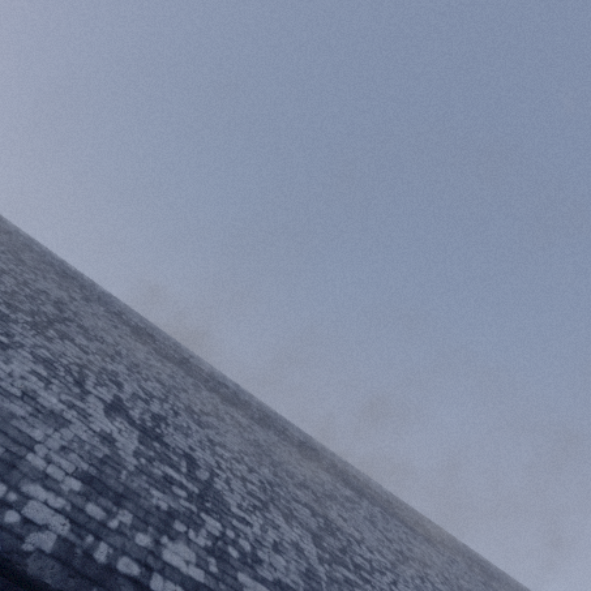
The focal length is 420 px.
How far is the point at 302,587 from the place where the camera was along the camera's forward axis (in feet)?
27.3

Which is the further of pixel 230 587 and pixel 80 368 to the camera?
pixel 80 368

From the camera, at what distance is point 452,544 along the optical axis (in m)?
16.2

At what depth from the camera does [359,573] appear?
10.3 m

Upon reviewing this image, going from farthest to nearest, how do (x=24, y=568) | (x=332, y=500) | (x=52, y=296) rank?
(x=332, y=500) → (x=52, y=296) → (x=24, y=568)

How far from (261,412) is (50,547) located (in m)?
9.10

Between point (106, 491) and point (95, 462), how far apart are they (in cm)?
57

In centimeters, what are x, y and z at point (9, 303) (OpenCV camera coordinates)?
(-655, 19, 905)

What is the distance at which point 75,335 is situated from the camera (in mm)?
9926

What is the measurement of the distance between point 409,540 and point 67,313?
12565 mm

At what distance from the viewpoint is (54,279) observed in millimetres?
11661

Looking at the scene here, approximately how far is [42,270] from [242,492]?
830 centimetres

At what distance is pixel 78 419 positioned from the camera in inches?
299

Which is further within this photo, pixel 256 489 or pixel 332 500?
pixel 332 500

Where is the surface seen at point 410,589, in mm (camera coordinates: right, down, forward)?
(2899, 7581, 11312)

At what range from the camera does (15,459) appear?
599 cm

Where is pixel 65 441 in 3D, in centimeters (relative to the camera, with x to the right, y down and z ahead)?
(-396, 251, 694)

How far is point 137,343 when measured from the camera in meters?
12.1

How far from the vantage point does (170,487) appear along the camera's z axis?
7.91 metres

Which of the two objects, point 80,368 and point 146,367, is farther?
point 146,367

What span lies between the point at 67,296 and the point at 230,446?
617 centimetres

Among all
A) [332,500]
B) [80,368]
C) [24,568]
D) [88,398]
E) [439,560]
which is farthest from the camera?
[439,560]

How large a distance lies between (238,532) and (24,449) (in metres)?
4.32
